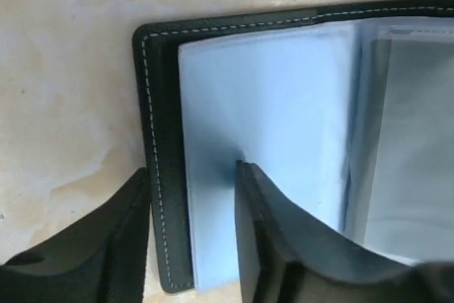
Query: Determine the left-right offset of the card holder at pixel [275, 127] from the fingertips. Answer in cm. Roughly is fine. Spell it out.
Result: Three centimetres to the right
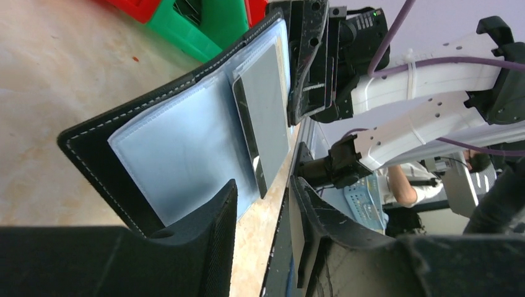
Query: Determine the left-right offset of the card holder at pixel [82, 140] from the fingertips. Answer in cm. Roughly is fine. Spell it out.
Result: Six centimetres to the left
